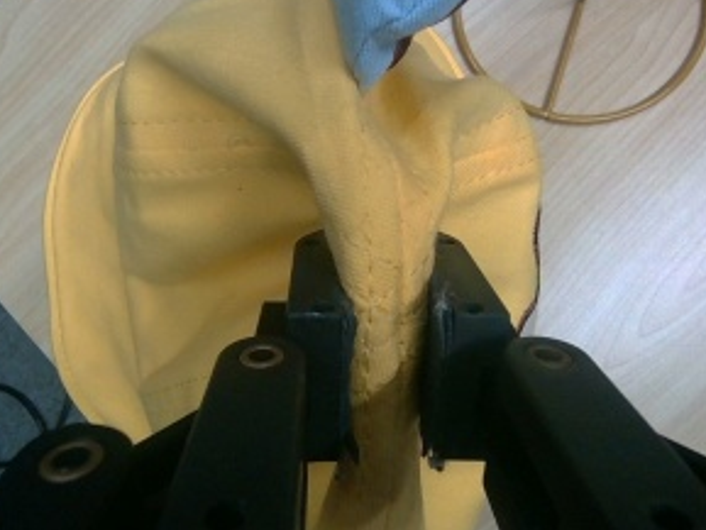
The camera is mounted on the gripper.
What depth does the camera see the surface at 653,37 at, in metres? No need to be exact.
0.34 metres.
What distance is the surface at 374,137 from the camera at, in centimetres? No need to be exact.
9 centimetres.
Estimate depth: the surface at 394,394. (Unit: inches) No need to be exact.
4 inches.
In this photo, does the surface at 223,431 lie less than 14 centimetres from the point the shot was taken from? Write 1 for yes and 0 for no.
1
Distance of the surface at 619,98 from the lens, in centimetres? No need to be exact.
34 centimetres.
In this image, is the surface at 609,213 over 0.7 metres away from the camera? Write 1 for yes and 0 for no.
0
